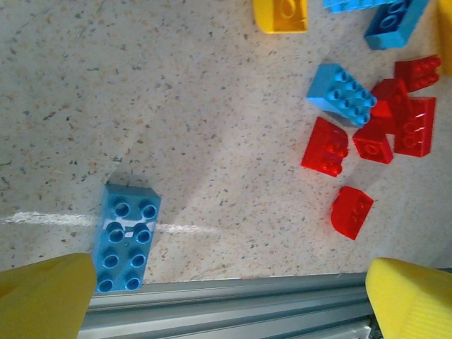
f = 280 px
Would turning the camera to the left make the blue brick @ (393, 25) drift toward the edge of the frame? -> Yes.
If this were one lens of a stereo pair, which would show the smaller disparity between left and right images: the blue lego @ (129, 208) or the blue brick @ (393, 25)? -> The blue brick.
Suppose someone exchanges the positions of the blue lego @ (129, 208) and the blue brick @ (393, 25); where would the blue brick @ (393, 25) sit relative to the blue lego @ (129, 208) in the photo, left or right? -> Left.
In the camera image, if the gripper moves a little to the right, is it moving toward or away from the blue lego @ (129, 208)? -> Away from.
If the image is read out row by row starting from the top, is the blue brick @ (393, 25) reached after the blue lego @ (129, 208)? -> No.
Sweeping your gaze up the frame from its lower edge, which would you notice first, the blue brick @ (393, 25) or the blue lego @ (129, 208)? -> The blue lego.
